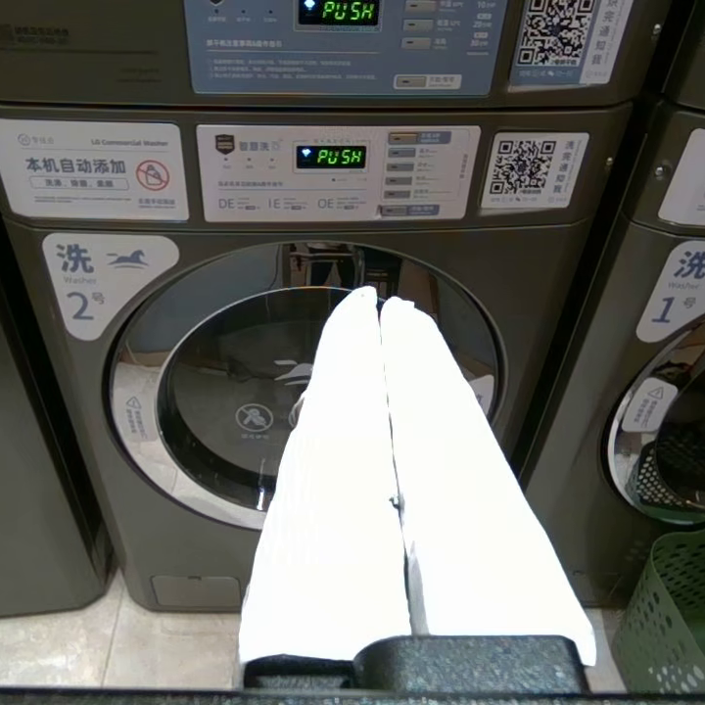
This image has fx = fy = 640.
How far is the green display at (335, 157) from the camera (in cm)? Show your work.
True size ≈ 7.0 cm
Edges: (297, 157), (365, 157)
Size in the image = 365 - 297 = 68 px
Distance = focal length × true size / size in the image = 640 × 7.0 / 68 = 65.9 cm
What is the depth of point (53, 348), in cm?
81.4
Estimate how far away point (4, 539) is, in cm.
107.3
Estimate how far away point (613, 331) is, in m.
0.82
